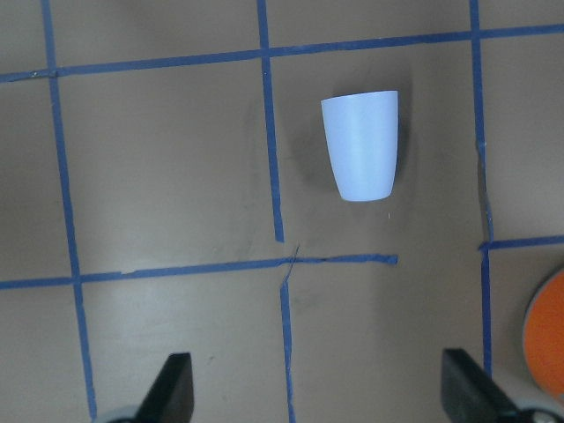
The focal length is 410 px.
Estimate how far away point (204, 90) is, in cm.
46.4
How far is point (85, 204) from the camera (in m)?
0.477
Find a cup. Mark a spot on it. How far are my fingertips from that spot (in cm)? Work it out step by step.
Where the fingertips would meet: at (314, 360), depth ≈ 16.0 cm
Cup: at (359, 121), depth ≈ 40.5 cm
Forward = object depth − fingertip depth = 40.5 − 16.0 = 24.5 cm
Right of the fingertips ≈ 6.3 cm
Down from the fingertips ≈ -14.9 cm
Distance = √(forward² + right² + down²) = √(24.5² + 6.3² + (-14.9)²) = 29.4 cm
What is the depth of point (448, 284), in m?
0.484
